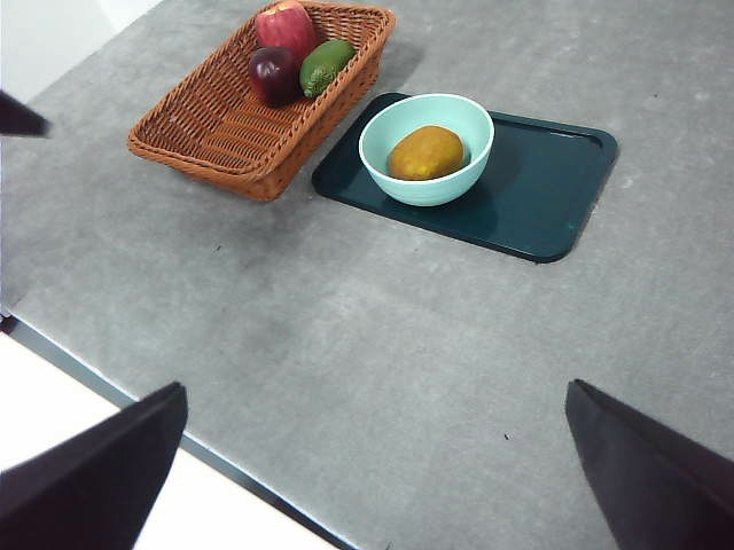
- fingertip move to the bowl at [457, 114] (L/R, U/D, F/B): Right 3 inches; up 1 inch; forward 16 inches.
